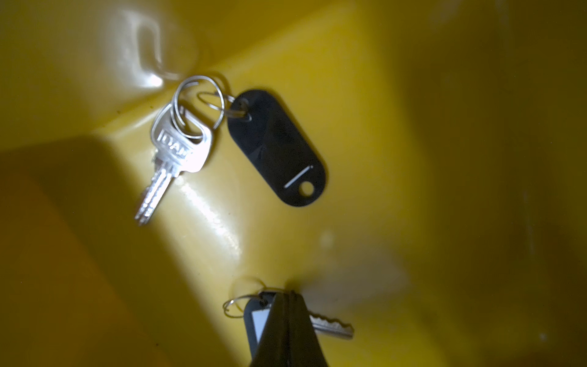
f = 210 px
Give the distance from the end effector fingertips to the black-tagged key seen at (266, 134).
0.071 metres.
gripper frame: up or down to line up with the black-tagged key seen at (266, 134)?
Up.
